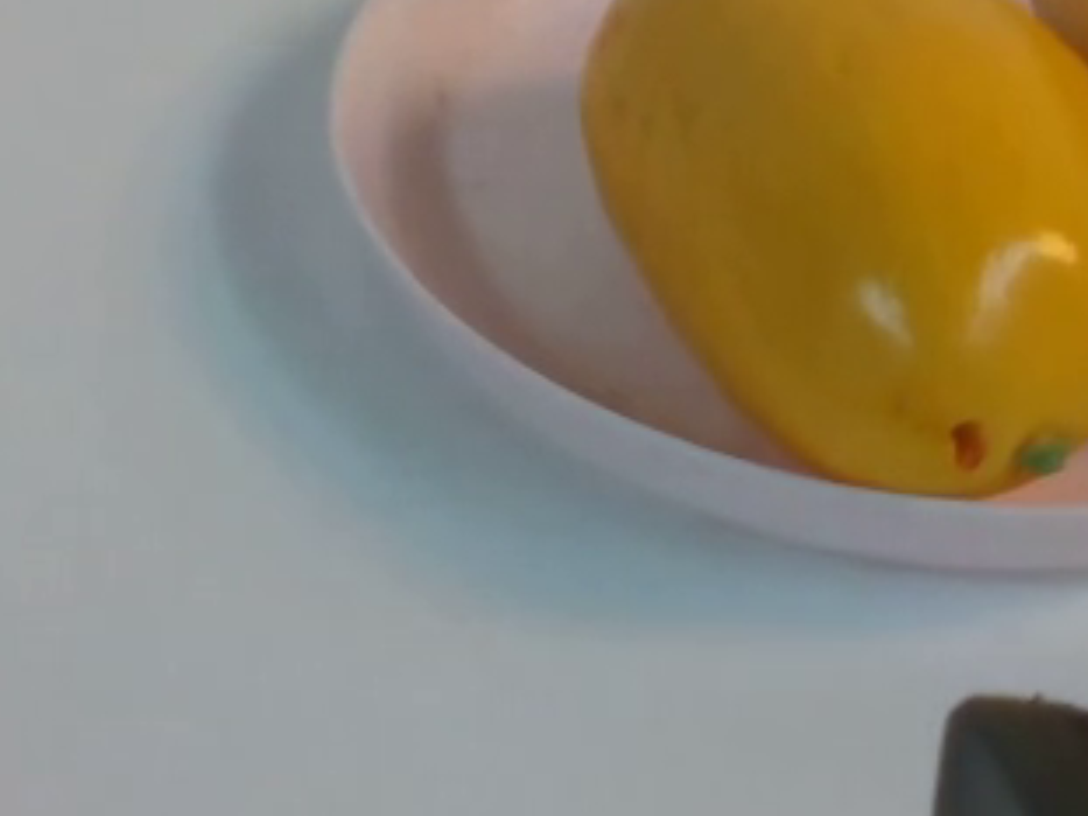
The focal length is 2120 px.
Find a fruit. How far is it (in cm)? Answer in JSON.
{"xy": [872, 187], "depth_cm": 26.6}
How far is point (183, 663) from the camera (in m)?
0.279
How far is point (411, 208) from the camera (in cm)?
33.8
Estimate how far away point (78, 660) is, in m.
0.280
